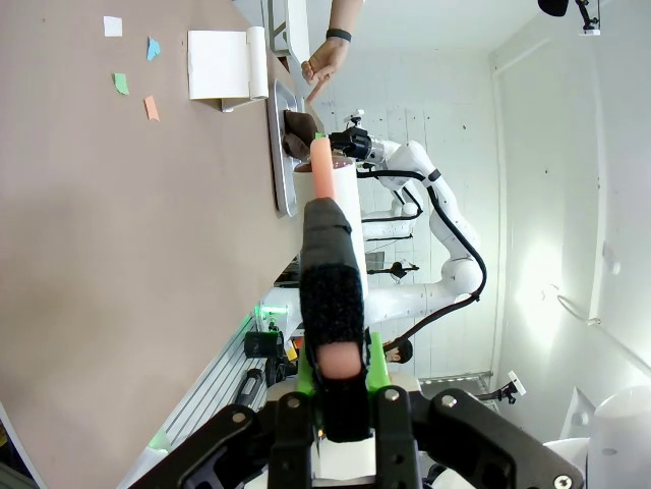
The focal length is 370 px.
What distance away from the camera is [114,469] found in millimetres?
242

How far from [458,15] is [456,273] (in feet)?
9.778

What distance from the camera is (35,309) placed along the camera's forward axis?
0.619ft

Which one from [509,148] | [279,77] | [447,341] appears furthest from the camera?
[447,341]

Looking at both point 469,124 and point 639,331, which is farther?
point 469,124

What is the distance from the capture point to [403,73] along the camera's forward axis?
12.645 ft

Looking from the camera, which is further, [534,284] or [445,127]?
[445,127]

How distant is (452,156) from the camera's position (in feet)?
13.177

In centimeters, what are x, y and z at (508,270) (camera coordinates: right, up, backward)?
(204.6, -7.8, -396.1)

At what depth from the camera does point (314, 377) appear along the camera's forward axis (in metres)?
0.112

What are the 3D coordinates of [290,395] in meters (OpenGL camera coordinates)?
(-0.013, -0.040, -0.106)

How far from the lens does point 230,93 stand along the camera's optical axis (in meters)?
0.453

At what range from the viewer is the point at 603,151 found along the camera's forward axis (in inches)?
76.37

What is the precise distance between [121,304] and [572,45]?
10.182 ft

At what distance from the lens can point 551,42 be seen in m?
2.253

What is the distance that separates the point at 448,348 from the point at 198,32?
4.722m

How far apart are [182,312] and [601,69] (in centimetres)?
274.4

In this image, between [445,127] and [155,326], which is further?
[445,127]

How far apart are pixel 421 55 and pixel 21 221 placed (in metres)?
4.491

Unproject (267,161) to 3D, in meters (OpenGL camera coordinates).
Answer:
(-0.152, 0.237, -0.819)

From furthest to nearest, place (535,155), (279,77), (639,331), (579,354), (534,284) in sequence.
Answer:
(534,284) → (535,155) → (579,354) → (639,331) → (279,77)

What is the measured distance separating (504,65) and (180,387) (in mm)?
4234

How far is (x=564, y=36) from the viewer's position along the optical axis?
2053 mm
